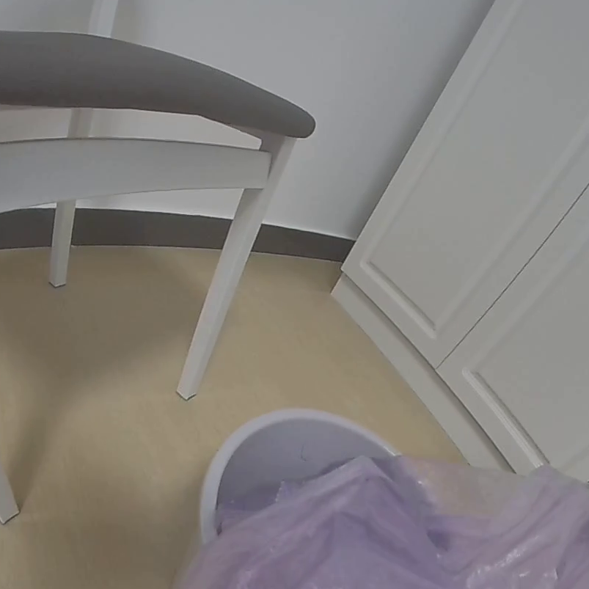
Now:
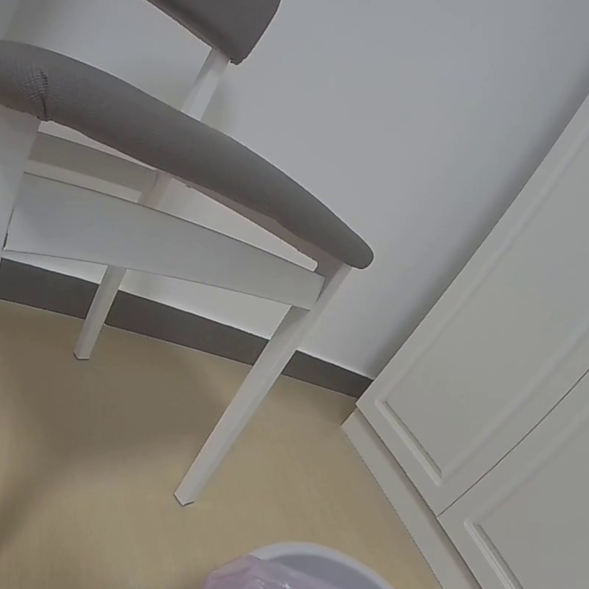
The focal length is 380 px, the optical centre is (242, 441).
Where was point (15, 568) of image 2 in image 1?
[49, 491]
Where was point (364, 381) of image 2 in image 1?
[346, 243]
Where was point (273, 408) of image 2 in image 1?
[257, 287]
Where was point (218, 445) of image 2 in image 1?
[205, 336]
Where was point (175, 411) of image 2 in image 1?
[161, 311]
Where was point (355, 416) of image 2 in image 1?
[343, 281]
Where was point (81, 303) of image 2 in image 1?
[43, 231]
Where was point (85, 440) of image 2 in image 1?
[81, 361]
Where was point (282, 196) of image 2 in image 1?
[201, 93]
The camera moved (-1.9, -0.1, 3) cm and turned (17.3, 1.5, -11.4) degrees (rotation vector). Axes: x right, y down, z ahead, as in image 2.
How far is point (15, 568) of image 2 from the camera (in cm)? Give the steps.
In image 1: (49, 491)
Lens distortion: too large to triangulate
Depth: about 38.1 cm
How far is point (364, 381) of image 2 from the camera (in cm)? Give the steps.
In image 1: (346, 243)
Lens distortion: too large to triangulate
Depth: about 132.9 cm
